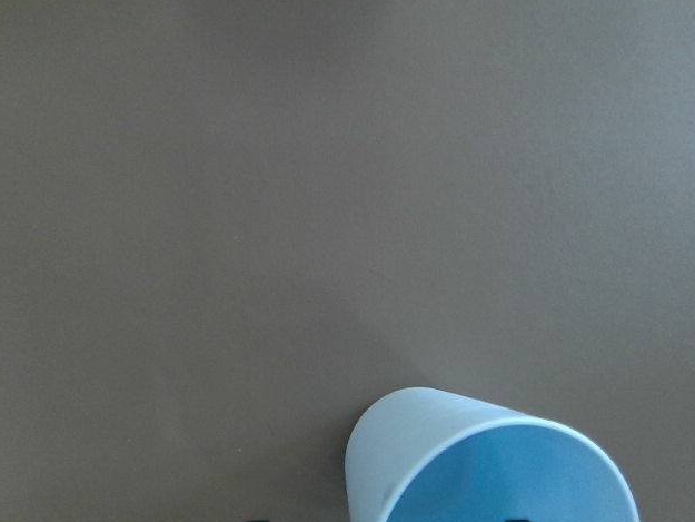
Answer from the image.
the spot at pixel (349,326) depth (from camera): 21 cm
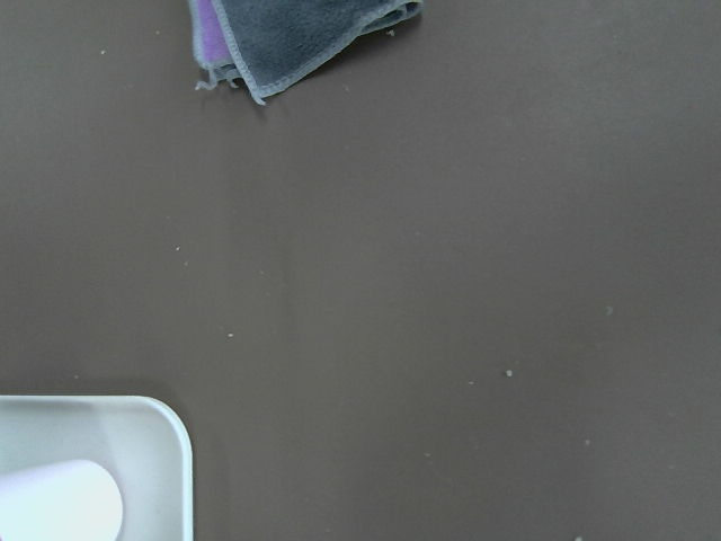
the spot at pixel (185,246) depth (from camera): 31 cm
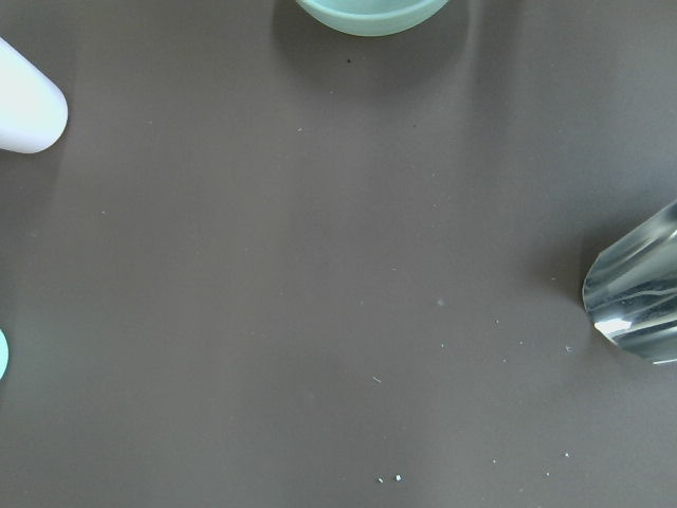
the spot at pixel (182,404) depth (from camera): 33 cm
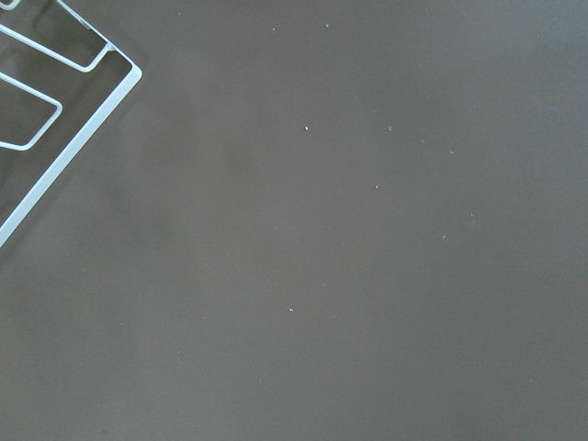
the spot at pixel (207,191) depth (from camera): 32 cm
